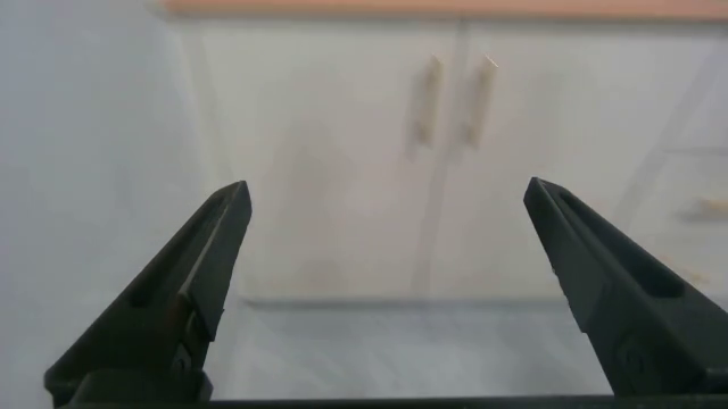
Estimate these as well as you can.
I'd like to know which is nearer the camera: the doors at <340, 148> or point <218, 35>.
Point <218, 35>.
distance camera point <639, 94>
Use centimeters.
63.4 centimetres.
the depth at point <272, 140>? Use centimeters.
65.7 centimetres.
